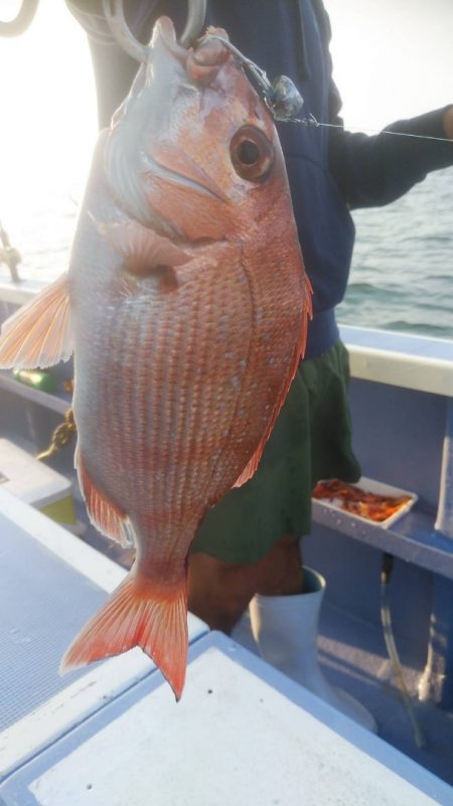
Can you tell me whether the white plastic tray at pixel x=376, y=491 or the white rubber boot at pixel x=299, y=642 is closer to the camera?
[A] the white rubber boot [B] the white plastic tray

A

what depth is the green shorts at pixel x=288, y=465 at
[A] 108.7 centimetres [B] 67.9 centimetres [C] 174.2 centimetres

C

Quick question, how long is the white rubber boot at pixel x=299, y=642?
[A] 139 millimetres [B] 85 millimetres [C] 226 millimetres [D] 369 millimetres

D

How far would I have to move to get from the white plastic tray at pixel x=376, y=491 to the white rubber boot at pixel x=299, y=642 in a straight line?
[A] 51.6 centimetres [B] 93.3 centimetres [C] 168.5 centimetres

A

